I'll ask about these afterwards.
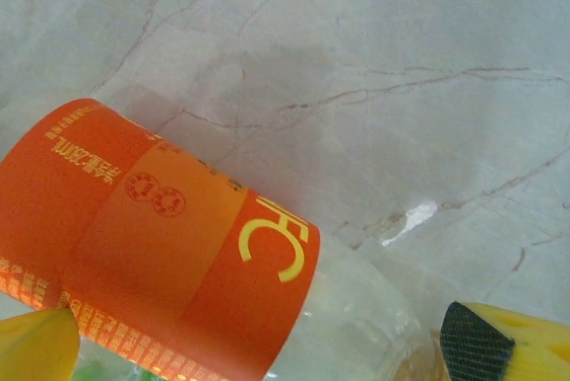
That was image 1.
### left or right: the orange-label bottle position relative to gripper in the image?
Left

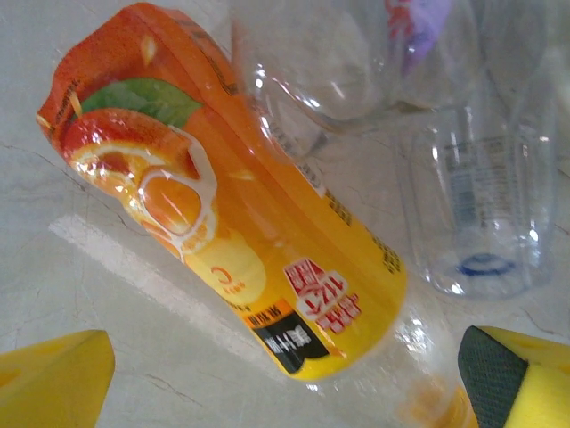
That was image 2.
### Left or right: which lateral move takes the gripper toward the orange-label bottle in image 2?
Left

